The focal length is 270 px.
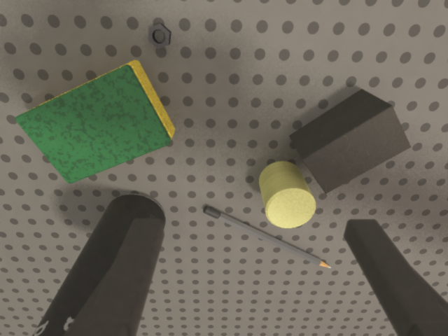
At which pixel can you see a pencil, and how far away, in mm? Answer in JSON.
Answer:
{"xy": [263, 236], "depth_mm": 257}

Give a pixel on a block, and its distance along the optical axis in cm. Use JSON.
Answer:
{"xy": [350, 139], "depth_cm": 17.2}

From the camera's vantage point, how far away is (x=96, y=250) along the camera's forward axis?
0.588 ft

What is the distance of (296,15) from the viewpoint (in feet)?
0.570

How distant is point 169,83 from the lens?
0.194m

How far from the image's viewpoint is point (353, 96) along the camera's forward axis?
196mm

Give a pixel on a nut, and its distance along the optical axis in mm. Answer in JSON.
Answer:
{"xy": [153, 39], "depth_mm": 174}

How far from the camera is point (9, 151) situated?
0.717 feet

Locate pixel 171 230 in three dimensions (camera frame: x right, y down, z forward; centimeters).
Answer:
(-5.0, 6.0, 26.2)

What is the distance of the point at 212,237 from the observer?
0.266m

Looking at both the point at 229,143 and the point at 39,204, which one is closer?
the point at 229,143

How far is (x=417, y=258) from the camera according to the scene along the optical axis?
28.3 centimetres

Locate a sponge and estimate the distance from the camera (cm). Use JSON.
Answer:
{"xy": [99, 123], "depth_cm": 18.1}

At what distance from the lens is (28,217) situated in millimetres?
252

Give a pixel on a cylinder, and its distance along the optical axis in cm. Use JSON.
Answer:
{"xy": [286, 195], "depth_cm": 19.0}

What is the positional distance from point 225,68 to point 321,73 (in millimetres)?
67

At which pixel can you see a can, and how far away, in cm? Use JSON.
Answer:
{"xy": [96, 260], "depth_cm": 17.2}

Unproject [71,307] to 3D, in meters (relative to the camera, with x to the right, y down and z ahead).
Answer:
(-0.080, 0.074, 0.145)

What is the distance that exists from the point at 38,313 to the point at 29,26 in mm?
315

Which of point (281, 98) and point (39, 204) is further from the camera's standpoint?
point (39, 204)

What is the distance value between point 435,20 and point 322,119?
91mm
